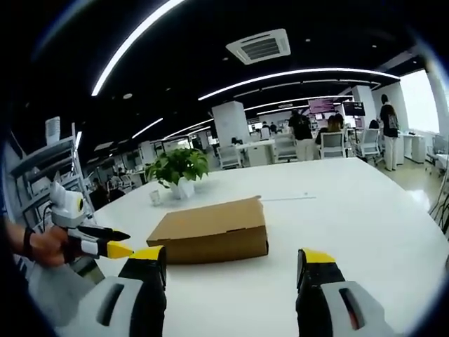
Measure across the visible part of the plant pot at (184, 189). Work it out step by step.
Actual size: about 13.9 cm
Edges: (172, 193), (193, 183)
Size in pixels = sqrt((193 - 172)^2 + (193 - 183)^2) = 23 px
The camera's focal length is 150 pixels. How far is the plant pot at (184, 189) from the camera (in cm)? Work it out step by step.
Depth = focal length * actual size / size in pixels = 150 * 13.9 / 23 = 90.7 cm
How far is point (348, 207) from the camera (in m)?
0.367
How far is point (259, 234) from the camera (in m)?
0.293
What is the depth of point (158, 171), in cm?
74.4
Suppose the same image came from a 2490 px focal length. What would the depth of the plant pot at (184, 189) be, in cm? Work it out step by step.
Depth = focal length * actual size / size in pixels = 2490 * 13.9 / 23 = 1504.8 cm
